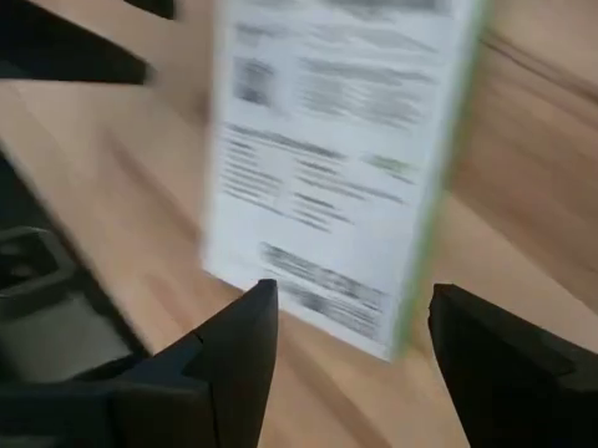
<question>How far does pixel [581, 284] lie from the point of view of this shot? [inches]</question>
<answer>3.8 inches</answer>
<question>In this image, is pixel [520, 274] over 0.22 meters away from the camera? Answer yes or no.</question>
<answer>no</answer>
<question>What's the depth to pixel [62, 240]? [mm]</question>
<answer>262 millimeters</answer>
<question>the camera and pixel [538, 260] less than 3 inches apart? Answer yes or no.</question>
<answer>no</answer>
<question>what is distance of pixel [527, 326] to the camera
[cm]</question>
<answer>7.4 centimeters</answer>
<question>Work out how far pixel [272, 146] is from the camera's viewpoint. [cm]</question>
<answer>14.7 centimeters</answer>
